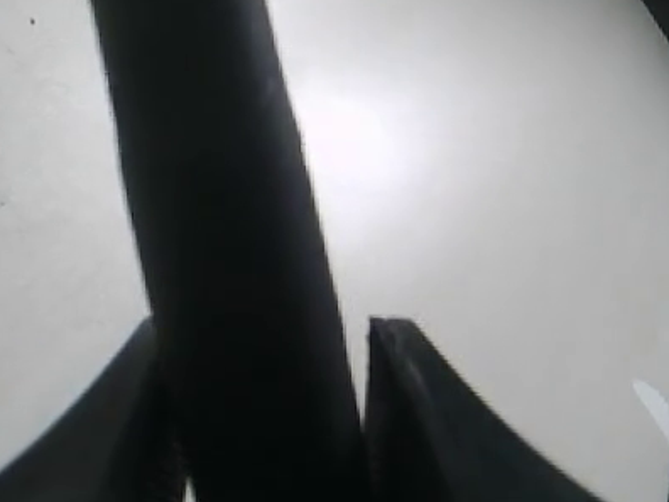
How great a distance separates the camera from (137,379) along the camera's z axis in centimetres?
9.6

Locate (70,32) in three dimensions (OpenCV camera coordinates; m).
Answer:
(-0.084, -0.069, 0.253)

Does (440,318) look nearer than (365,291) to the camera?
No

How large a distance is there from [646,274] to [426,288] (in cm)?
22.2

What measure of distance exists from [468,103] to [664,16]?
1.381 ft

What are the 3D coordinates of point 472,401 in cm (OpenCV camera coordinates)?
(1.5, 1.6, 9.6)

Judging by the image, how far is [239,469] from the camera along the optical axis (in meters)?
0.090

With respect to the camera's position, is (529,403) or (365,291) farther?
(529,403)

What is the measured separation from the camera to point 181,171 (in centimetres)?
8.7

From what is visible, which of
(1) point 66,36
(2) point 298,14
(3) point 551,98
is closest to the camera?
(1) point 66,36

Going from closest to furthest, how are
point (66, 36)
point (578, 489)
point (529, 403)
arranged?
1. point (578, 489)
2. point (66, 36)
3. point (529, 403)

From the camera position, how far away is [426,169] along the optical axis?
377mm

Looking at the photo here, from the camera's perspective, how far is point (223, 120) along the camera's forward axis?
87 millimetres

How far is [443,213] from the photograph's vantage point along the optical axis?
0.376 meters

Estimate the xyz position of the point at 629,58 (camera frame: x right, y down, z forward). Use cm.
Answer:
(22.2, -14.6, 63.7)

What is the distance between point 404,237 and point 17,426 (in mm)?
185

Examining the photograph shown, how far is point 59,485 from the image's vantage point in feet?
0.246

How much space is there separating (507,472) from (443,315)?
0.270m

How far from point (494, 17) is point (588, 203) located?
0.121 metres

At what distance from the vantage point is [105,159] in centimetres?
24.8

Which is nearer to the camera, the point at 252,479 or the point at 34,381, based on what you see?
the point at 252,479

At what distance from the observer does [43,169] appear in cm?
23.1

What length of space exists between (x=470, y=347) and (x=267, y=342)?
27.6 cm
